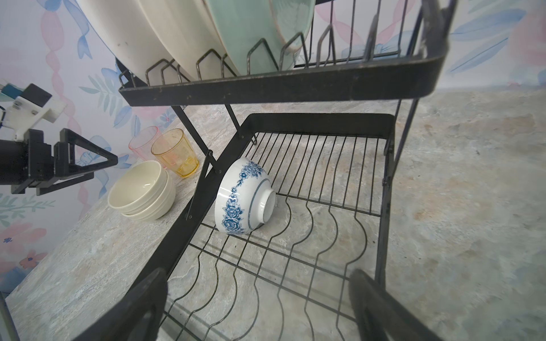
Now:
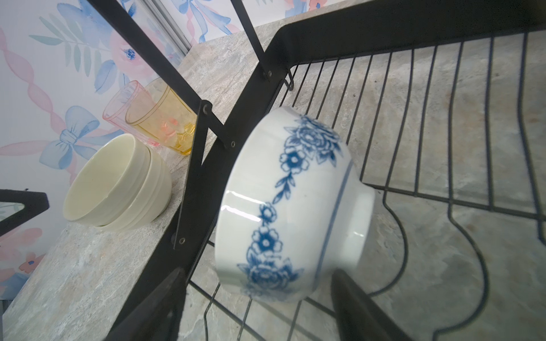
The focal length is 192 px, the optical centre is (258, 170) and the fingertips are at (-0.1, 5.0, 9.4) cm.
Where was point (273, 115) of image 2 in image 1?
[238, 160]
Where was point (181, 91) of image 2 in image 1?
[197, 140]
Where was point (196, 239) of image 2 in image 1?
[195, 219]
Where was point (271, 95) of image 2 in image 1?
[242, 147]
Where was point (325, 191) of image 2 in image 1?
[252, 185]
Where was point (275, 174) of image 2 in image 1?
[237, 179]
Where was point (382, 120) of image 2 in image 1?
[295, 166]
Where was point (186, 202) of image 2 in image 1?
[195, 196]
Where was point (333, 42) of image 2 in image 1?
[277, 125]
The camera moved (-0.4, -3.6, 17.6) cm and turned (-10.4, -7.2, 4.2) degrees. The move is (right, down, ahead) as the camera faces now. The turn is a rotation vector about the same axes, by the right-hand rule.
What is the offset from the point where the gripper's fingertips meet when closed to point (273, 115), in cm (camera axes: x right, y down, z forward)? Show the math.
Same point in image 1: (238, 160)
Lens distortion: small, but non-square pixels can throw off triangulation
Depth ≈ 9.8 cm
Right of the camera = (x - centre x) · depth / focal length = (273 - 258) · 9.8 / 192 = 0.8 cm
Down from the camera = (y - centre y) · depth / focal length = (115 - 170) · 9.8 / 192 = -2.8 cm
Offset = (right, down, depth) - fingertips = (0.8, -2.8, 9.8) - (-0.1, 5.0, 9.4) = (0.9, -7.8, 0.4) cm
Is that point where the fingertips would close? no
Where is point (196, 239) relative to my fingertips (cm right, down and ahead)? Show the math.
Same point in image 1: (195, 219)
Lens distortion: small
Corrected for the turn = (195, 219) rotated by (10.4, 7.2, -4.2) degrees = (225, 186)
Shift in y = 186 - 239 = -53 px
Pixels from centre = 186 - 170 = 16 px
Depth = (focal length · move down - pixels from centre · move ahead) / shift = (192 · (-3.6) - 16 · 17.6) / (-53) = (-691.2 - 281.6) / (-53) = -972.8 / (-53) = 18.4 cm
Right of the camera ≈ -5.9 cm
Down from the camera ≈ 6.2 cm
Offset = (right, down, depth) - fingertips = (-5.9, 6.2, 18.4) - (-0.1, 5.0, 9.4) = (-5.8, 1.2, 9.0) cm
Is that point where the fingertips would close? no
